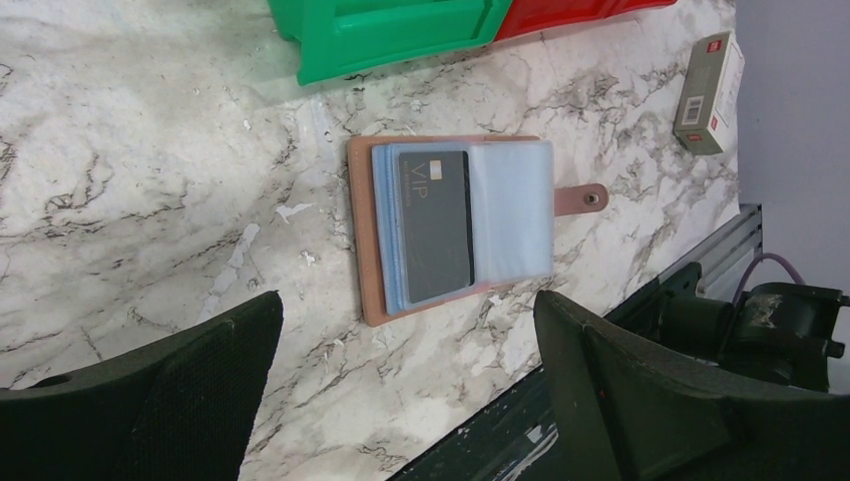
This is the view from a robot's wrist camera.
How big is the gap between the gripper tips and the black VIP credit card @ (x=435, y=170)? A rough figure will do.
Approx. 12 cm.
